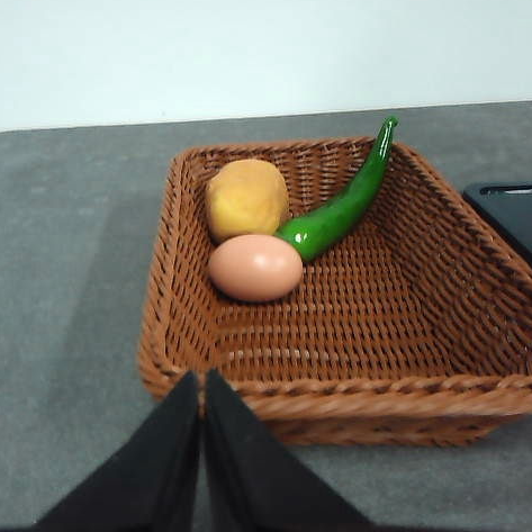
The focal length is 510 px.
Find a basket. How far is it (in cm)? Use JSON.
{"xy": [418, 331], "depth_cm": 30.5}
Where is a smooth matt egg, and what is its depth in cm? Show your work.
Position in the image: (257, 268)
Edge pixels: (208, 268), (303, 268)
Apparent size = 303 - 208 = 95 px
True size ≈ 5.9 cm
Depth = focal length * true size / apparent size = 510 * 5.9 / 95 = 31.7 cm
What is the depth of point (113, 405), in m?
0.278
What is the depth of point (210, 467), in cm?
10.9
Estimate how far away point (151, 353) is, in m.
0.221
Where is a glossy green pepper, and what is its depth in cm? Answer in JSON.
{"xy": [345, 204], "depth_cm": 38.1}
